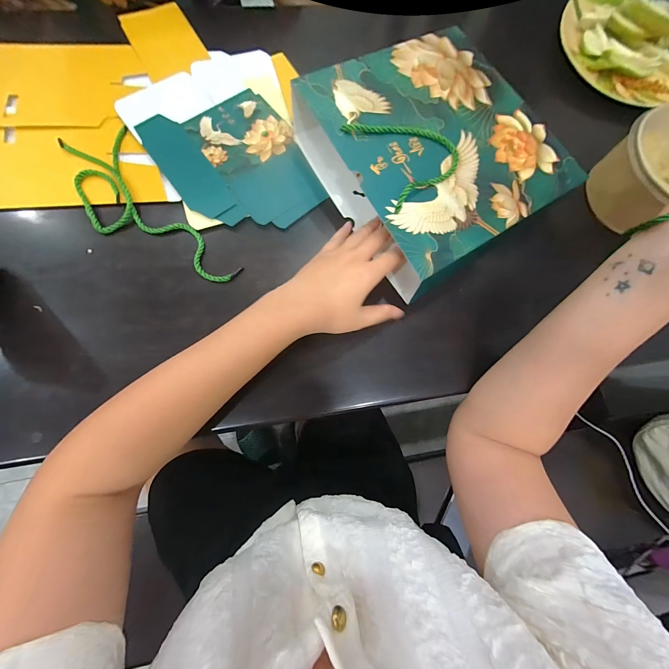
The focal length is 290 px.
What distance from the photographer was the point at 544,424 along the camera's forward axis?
0.27 metres

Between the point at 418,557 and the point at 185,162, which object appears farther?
the point at 185,162

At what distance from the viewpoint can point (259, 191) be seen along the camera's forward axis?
351 mm

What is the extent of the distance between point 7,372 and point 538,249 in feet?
2.10

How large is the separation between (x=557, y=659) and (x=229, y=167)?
500 millimetres

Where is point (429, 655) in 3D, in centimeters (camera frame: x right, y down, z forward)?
(5.8, 19.6, 17.5)

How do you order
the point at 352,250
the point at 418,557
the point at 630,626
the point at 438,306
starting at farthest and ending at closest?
the point at 438,306 → the point at 352,250 → the point at 418,557 → the point at 630,626

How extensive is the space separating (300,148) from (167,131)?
0.533ft

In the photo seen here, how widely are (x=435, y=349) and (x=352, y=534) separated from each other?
0.683ft

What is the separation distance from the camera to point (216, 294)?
329mm

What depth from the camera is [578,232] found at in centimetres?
38.5

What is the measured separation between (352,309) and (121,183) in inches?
12.45

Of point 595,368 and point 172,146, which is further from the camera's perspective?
point 172,146

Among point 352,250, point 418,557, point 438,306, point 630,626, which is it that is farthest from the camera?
point 438,306

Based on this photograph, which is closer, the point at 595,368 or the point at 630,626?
the point at 630,626

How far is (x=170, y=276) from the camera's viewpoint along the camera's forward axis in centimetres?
32.7

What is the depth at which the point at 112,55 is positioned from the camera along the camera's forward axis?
1.181 ft

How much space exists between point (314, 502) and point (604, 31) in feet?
2.55

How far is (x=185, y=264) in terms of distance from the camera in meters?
0.33

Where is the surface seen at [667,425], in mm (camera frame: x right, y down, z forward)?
(668, 182, 576)

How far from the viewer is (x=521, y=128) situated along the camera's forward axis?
32.6cm

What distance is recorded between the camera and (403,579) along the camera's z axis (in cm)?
21.4

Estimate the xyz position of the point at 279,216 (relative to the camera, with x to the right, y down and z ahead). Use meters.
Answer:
(-0.067, -0.144, 0.351)
